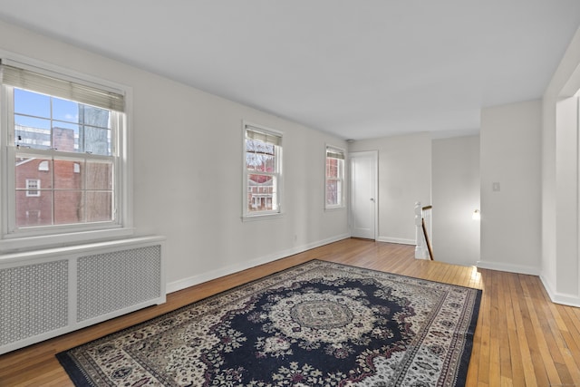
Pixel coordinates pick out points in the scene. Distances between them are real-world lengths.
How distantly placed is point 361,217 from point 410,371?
16.8 feet

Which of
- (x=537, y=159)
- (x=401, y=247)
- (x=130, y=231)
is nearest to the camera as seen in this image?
(x=130, y=231)

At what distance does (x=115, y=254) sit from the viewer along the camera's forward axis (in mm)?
2584

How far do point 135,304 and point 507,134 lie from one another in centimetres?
527

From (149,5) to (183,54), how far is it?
0.72 metres

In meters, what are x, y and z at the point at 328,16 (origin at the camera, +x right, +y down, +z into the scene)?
(0.29, -1.31, 2.07)

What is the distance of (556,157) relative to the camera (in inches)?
118

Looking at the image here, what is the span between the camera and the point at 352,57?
2.70m

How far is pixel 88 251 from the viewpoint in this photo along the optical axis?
2.40 m

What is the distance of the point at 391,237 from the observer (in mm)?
6387

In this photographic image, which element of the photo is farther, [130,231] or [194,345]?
[130,231]

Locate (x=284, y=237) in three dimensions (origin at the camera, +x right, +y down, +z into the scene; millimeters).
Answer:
(-105, 793, 4977)

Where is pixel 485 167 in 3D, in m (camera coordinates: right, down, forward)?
(2.98, -0.40, 4.25)

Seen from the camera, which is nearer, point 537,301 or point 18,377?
point 18,377

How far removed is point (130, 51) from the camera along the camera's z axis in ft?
8.59

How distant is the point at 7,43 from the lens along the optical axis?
85.7 inches

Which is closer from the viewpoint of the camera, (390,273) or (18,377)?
(18,377)

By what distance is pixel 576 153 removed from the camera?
2895 millimetres

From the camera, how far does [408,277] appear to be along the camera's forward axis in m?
3.74

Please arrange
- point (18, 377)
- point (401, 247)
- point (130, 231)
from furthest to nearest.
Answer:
point (401, 247) → point (130, 231) → point (18, 377)

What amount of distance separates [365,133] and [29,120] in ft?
18.1

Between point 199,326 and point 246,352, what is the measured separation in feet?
1.94

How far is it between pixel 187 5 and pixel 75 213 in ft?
6.86
